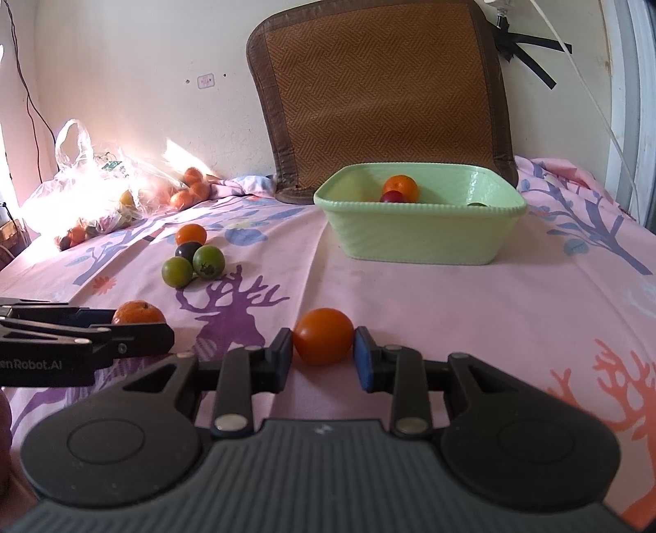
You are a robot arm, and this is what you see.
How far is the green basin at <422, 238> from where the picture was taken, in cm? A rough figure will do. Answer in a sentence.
In this image, the depth of the green basin at <422, 238> is roughly 22 centimetres.

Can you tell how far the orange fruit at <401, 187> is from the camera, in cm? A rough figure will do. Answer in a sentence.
The picture puts the orange fruit at <401, 187> at a depth of 32 centimetres.

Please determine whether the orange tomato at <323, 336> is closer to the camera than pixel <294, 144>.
Yes

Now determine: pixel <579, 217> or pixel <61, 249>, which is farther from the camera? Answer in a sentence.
As for pixel <579, 217> and pixel <61, 249>, the farther away is pixel <61, 249>.

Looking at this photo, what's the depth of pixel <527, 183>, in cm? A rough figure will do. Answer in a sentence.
The distance between the lens and pixel <527, 183> is 37 centimetres.

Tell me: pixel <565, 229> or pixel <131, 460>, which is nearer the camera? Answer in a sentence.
In the comparison between pixel <565, 229> and pixel <131, 460>, the closer to the camera is pixel <131, 460>.

